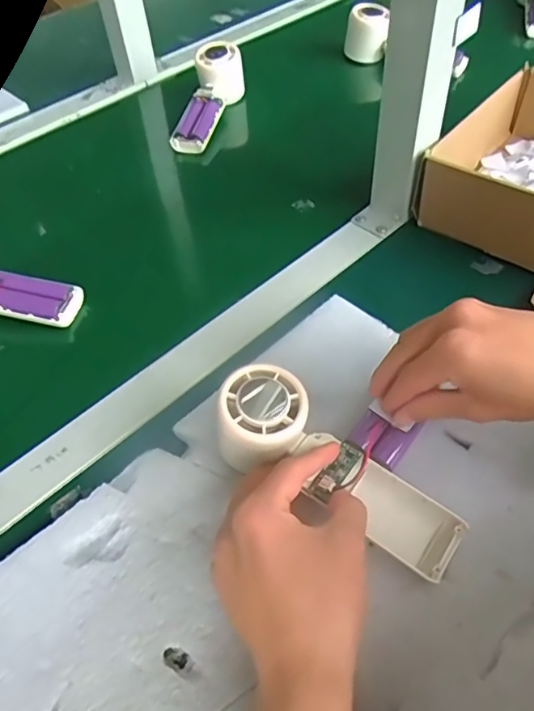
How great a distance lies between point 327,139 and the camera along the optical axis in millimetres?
816

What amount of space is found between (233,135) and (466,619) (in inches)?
24.88

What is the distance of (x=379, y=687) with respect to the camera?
28.7 centimetres

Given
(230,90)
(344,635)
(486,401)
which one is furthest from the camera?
(230,90)

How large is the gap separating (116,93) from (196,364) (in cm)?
48.9

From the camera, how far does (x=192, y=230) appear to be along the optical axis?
3.009 ft

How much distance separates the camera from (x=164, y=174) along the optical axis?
84.5cm

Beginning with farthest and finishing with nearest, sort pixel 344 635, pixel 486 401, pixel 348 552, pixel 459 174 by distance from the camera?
pixel 459 174
pixel 486 401
pixel 348 552
pixel 344 635

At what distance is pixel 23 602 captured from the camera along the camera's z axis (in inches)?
12.60

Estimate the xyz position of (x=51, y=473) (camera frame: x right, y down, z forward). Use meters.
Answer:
(-0.150, 0.082, 0.386)

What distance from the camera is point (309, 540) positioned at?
0.888ft

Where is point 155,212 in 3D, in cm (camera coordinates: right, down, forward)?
(-17.0, -21.9, 84.9)

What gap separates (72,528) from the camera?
0.348 metres

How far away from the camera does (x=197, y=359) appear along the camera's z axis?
438 mm

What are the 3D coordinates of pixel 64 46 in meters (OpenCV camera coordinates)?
(-0.322, -0.492, 0.884)

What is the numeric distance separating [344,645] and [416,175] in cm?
39.1

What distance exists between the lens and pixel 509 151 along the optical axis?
0.584 metres

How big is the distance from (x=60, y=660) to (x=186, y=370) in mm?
208

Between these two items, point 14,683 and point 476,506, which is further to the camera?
point 476,506

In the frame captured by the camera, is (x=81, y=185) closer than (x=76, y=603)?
No

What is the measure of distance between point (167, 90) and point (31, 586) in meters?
0.679

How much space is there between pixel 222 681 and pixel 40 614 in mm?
111

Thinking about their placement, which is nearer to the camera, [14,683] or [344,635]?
[344,635]
